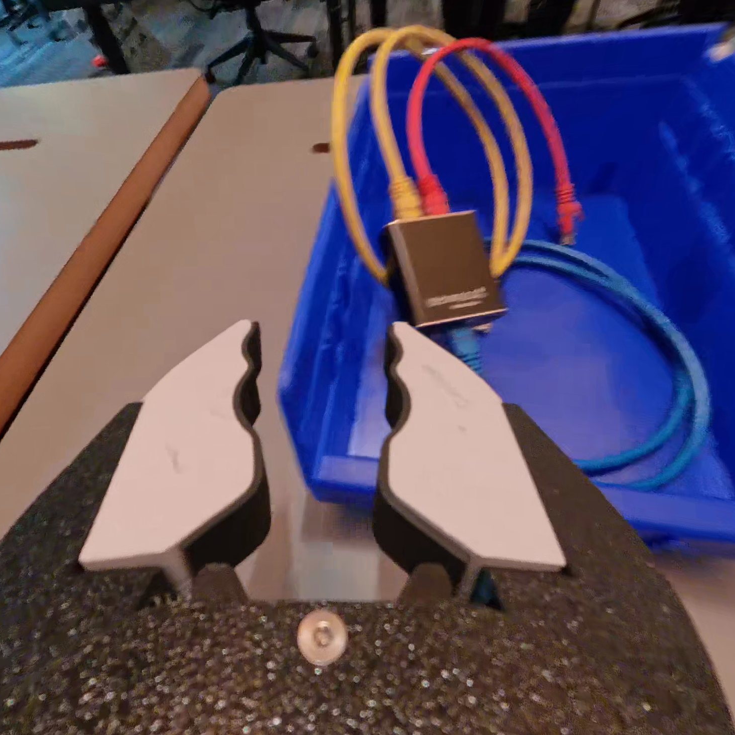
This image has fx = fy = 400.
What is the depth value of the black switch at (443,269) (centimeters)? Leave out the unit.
20.6

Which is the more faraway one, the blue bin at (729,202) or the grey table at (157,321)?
grey table

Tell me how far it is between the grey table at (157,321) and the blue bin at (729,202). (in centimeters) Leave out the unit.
36.1

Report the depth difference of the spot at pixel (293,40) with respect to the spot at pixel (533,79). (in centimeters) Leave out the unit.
190.4

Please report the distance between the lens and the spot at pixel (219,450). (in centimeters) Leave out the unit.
7.7

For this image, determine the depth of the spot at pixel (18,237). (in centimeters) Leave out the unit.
32.3

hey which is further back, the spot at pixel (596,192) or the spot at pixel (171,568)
spot at pixel (596,192)

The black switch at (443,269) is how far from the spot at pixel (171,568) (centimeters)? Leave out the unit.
18.0

